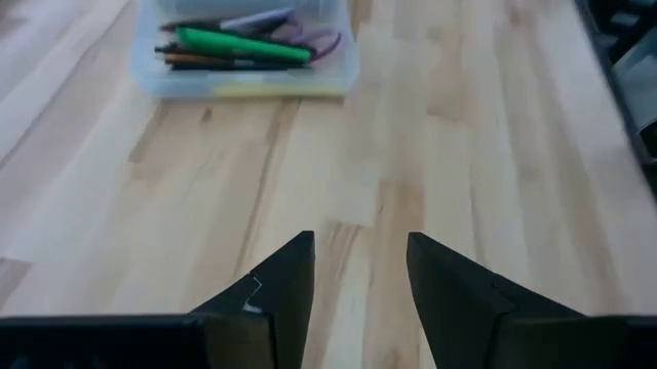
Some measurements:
For this image, is the green pen @ (241, 45) less than 67 centimetres away from the camera?
A) Yes
B) No
Answer: A
Is it the case that the surface at (296, 192) lies farther from the camera than the surface at (518, 84)?
A) Yes
B) No
Answer: B
What's the depth to the surface at (546, 53)?
A) 42.3 centimetres
B) 24.5 centimetres
C) 8.3 centimetres
D) 14.2 centimetres
Answer: A
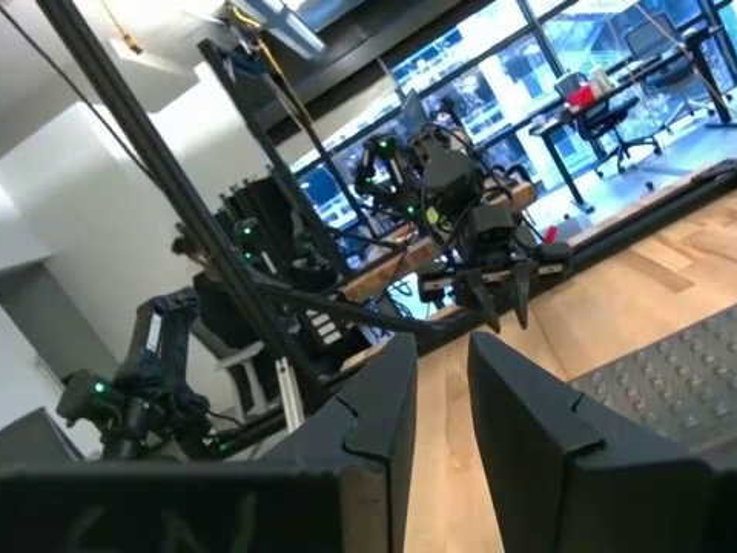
For this image, is the surface at (487, 343) less than 20 centimetres away from the camera?
A) No
B) Yes
Answer: B
Is it the case that the surface at (647, 228) lies farther from the camera than the surface at (355, 114)?
A) No
B) Yes
Answer: A
What's the depth to the surface at (512, 446)?
A) 13.9 centimetres
B) 7.9 centimetres
C) 4.5 centimetres
D) 2.5 centimetres
Answer: B
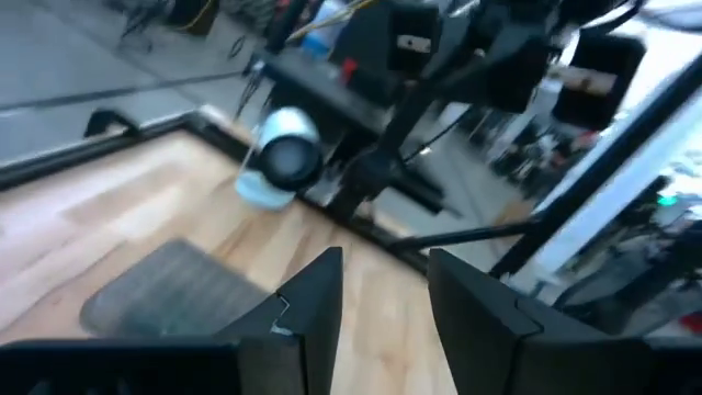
For this image, is the surface at (58, 199) less than 60 centimetres away from the camera?
A) No
B) Yes
Answer: B
Is it the case that the lid @ (174, 291) lies farther from the camera than the surface at (125, 192)?
A) Yes
B) No
Answer: B
What's the depth to the surface at (105, 329)?
A) 19.0 centimetres
B) 32.5 centimetres
Answer: B
